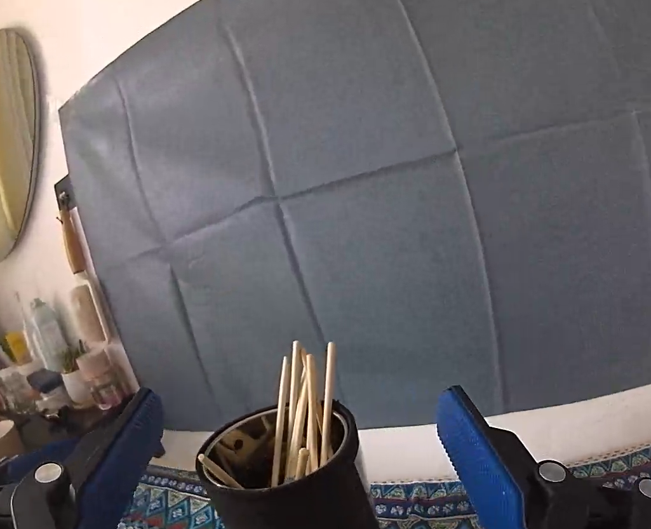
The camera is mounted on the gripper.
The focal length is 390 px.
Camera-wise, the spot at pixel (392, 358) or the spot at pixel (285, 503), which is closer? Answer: the spot at pixel (285, 503)
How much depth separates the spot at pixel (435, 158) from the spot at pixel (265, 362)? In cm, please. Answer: roughly 12.5 centimeters
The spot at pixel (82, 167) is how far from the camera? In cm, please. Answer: roughly 55.2 centimeters
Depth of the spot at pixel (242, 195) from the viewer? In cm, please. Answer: roughly 45.6 centimeters
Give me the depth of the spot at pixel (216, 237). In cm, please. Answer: roughly 48.2 centimeters
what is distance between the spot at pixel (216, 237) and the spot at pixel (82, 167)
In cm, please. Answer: roughly 30.8 centimeters
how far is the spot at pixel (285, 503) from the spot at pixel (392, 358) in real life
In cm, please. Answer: roughly 27.3 centimeters
